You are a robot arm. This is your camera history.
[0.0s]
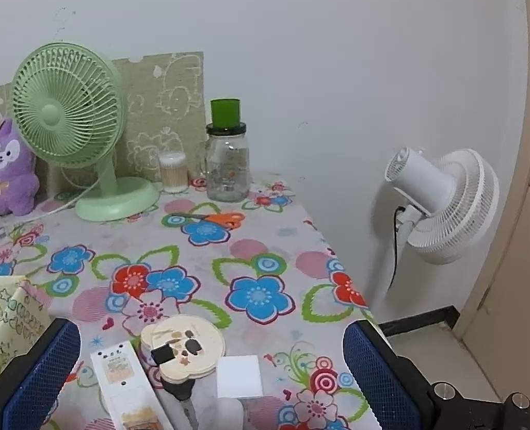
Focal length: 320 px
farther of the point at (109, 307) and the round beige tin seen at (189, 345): point at (109, 307)
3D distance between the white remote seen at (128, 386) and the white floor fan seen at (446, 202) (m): 0.69
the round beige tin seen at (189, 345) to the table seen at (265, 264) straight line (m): 0.18
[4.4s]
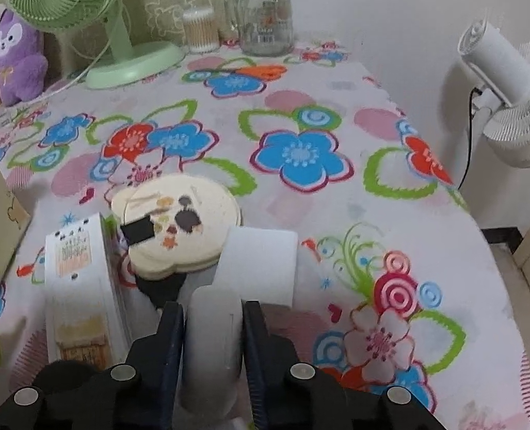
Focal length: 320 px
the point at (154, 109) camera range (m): 0.33
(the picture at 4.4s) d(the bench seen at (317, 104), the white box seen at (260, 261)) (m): 0.22
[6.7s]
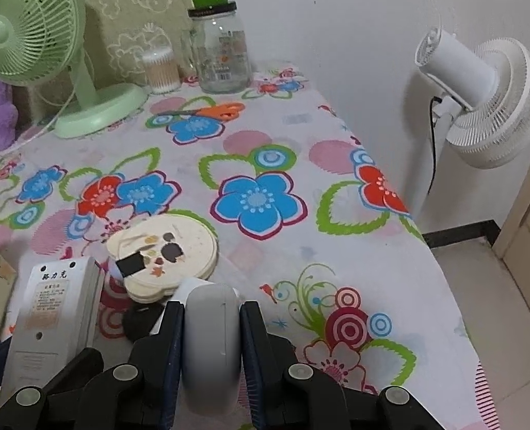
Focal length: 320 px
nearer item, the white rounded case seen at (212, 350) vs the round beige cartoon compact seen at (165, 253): white rounded case
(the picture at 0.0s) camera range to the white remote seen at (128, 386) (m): 0.22
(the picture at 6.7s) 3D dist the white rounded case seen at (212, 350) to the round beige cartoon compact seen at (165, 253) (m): 0.13
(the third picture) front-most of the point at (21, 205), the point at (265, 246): point at (265, 246)
